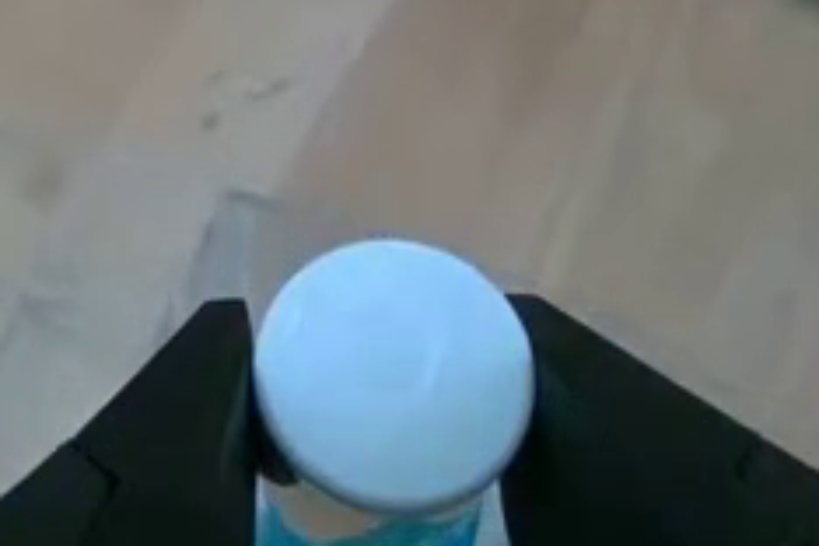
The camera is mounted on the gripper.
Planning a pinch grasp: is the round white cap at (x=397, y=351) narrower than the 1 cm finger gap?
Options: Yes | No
No
